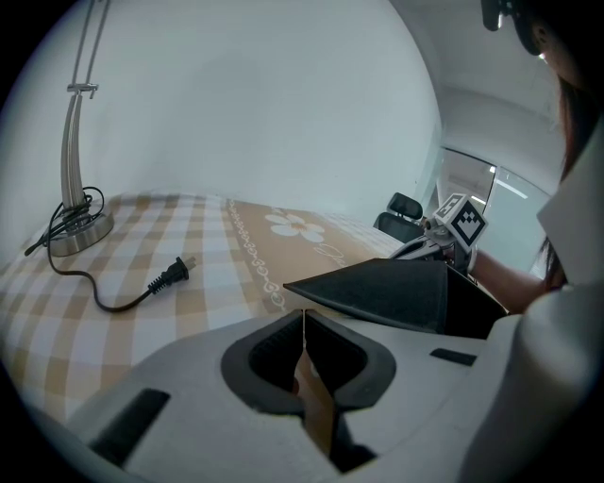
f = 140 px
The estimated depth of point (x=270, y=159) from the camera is 16.5 inches.
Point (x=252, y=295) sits 6.0 inches from the camera.
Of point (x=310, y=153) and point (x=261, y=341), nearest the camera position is point (x=261, y=341).
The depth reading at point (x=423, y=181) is 55.5 inches.
